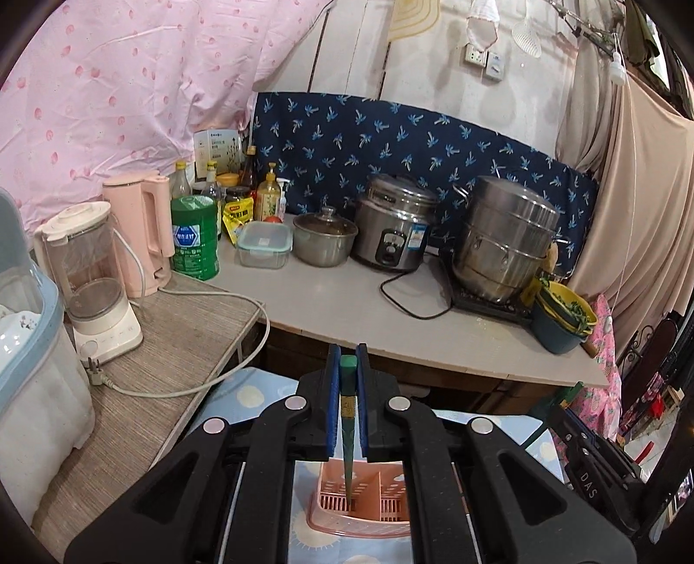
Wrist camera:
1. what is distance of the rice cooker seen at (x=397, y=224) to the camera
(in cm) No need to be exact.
Around 71 centimetres.
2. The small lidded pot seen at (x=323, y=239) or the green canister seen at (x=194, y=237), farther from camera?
That's the small lidded pot.
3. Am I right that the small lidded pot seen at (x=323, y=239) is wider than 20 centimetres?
no
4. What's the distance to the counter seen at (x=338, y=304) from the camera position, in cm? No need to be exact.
Roughly 62 centimetres.
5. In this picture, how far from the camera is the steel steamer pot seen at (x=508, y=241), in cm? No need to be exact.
Estimated at 59 centimetres.
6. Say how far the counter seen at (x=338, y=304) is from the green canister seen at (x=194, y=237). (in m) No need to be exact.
Looks like 0.37 metres.
